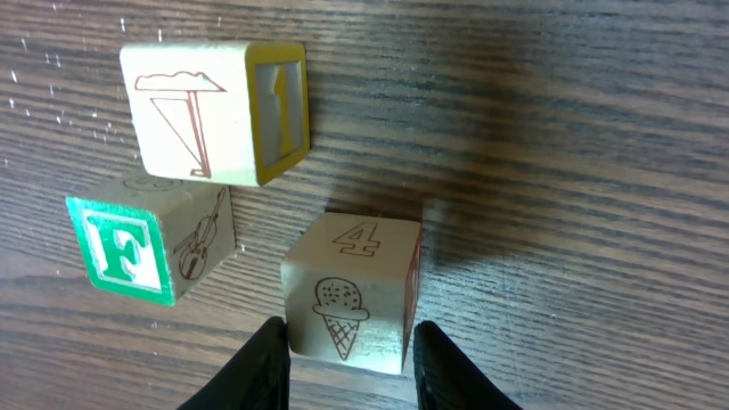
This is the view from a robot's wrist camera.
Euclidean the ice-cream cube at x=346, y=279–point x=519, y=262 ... 0.051 metres
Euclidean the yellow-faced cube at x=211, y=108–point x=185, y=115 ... 0.007 metres
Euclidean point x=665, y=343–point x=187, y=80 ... 0.137 metres
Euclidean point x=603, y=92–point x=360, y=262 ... 0.067 metres
